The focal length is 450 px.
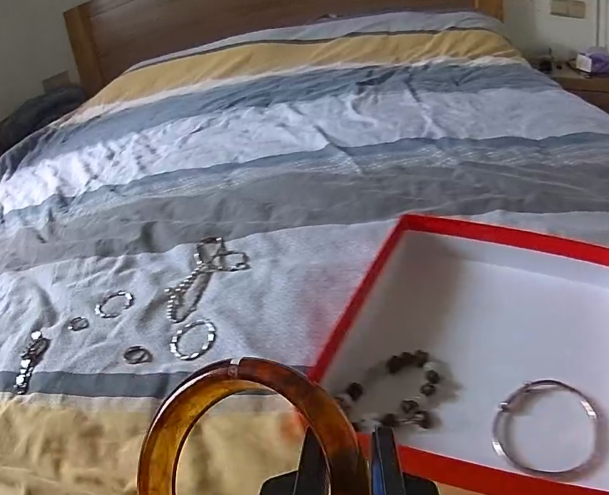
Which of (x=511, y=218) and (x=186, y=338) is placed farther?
(x=511, y=218)

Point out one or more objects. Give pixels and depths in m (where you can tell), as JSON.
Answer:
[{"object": "dark beaded bracelet", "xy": [396, 389]}, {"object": "chain", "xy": [194, 282]}, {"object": "silver bangle", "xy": [548, 430]}, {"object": "nightstand", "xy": [599, 89], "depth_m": 1.363}, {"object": "amber bangle", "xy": [164, 447]}, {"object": "watch", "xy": [30, 362], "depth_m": 0.366}]

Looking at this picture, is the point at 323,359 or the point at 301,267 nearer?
the point at 323,359

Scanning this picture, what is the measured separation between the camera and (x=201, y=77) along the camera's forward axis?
1.38 m

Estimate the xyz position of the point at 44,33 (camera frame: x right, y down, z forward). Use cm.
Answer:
(-127.2, -109.7, 174.0)

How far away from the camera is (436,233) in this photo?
14.40 inches

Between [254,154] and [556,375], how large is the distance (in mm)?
568

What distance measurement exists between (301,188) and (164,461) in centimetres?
45.0

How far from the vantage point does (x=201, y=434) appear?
273 millimetres

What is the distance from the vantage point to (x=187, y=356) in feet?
1.11

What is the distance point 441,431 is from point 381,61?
1.24 metres

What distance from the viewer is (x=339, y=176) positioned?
1.846 ft

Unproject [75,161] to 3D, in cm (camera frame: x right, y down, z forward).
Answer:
(-53.2, -21.7, 93.8)

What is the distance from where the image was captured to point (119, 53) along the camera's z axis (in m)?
1.78

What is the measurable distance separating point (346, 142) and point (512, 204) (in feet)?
1.02

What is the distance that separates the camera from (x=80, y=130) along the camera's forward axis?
51.06 inches

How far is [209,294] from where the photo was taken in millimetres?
401

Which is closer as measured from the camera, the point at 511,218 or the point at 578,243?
the point at 578,243
